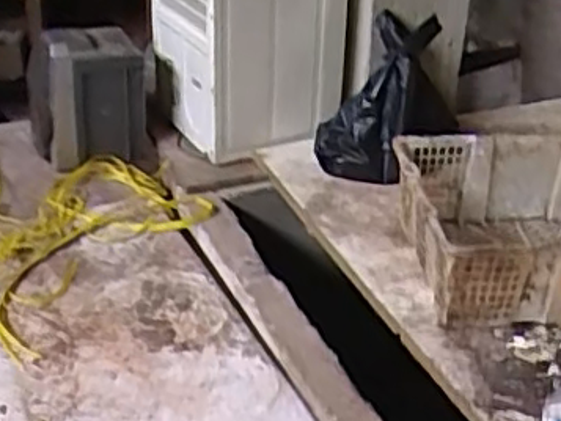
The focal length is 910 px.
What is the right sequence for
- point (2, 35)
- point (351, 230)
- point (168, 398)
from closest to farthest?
point (168, 398) → point (351, 230) → point (2, 35)

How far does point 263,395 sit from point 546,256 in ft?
1.430

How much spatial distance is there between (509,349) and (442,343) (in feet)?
0.323

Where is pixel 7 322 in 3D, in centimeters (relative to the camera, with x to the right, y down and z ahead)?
(-40.5, 16.7, 132.6)

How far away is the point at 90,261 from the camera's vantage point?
147.1cm

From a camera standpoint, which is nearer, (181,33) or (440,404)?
(440,404)

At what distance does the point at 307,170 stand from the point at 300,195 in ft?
0.411

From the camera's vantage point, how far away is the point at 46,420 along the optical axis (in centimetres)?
117.8

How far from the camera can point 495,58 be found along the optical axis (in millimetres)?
2155

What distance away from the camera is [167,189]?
1.723 meters

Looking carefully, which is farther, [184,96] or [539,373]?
[184,96]

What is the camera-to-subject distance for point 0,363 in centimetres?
126.0

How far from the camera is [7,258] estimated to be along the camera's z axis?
1.481 meters

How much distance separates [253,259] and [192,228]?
14.4 centimetres

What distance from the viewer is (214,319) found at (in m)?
1.372

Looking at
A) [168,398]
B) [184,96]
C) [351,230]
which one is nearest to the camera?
[168,398]

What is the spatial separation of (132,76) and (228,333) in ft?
1.860

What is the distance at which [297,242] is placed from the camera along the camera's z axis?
1626mm

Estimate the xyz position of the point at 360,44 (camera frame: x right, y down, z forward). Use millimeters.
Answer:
(136, -282, 1560)

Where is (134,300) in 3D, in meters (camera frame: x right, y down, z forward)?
(-0.228, 0.141, 1.404)

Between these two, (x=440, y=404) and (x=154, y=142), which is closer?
(x=440, y=404)

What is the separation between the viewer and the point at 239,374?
1282 millimetres

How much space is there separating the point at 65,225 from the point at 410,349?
2.069ft
